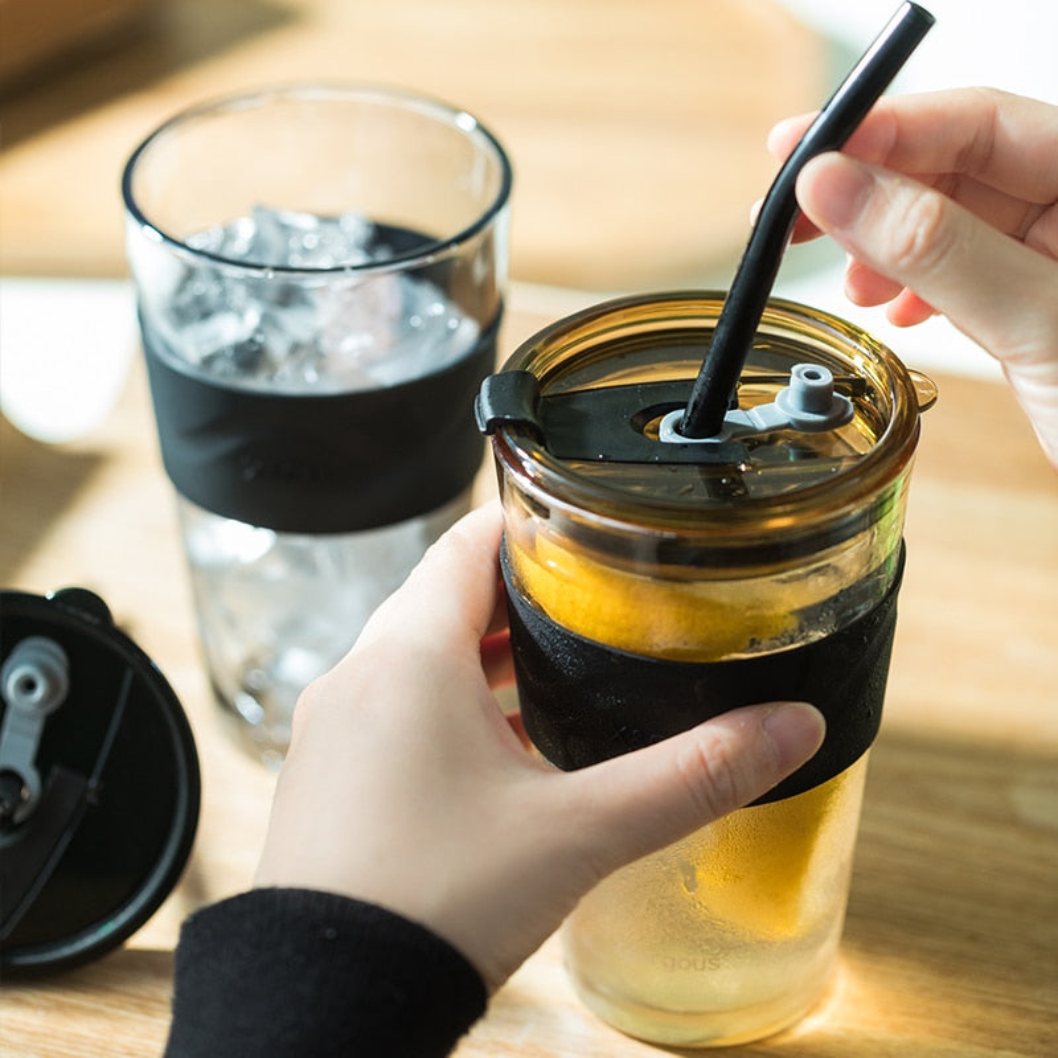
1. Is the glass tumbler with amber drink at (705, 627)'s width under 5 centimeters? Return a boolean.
False
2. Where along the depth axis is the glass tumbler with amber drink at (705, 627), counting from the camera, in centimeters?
Looks like 46.0 centimeters.
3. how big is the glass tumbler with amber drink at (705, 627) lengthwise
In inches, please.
I'd say 6.4 inches.
